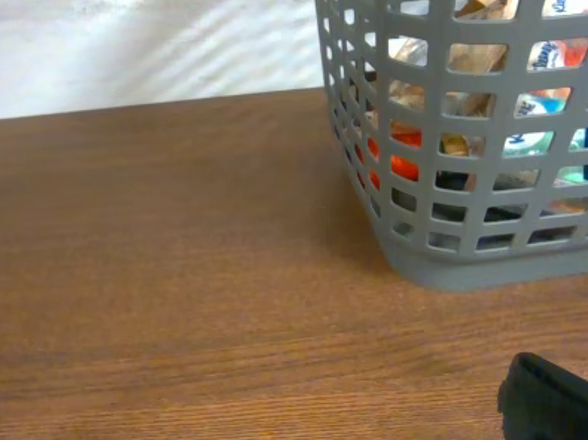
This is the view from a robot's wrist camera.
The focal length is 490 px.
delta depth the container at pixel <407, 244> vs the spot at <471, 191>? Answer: 5.3 centimeters
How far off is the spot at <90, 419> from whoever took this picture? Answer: 26.2 centimeters
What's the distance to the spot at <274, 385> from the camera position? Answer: 27.8 centimeters
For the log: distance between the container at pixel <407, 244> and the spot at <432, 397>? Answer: 9.4 centimeters
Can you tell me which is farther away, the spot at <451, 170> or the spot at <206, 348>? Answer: The spot at <206, 348>
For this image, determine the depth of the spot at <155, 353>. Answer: 29.8 centimeters
